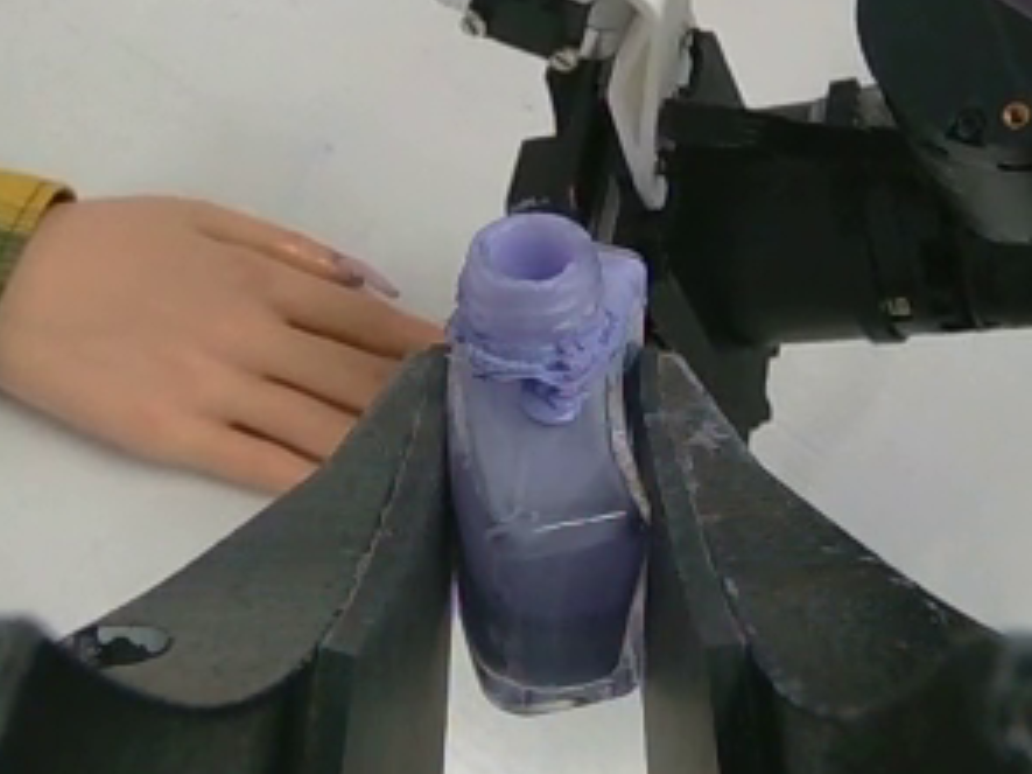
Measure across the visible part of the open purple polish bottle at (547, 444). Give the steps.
Actual size ≈ 4.7 cm
Edges: (547, 215), (547, 712)
Size in pixels = 712 - 215 = 497 px
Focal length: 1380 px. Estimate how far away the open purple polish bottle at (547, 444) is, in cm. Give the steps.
Depth = focal length × actual size / size in pixels = 1380 × 4.7 / 497 = 13.1 cm
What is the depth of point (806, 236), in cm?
30.0
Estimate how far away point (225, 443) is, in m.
0.407
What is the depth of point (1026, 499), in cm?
46.5
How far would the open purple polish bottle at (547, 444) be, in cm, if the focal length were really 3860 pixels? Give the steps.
Depth = focal length × actual size / size in pixels = 3860 × 4.7 / 497 = 36.5 cm
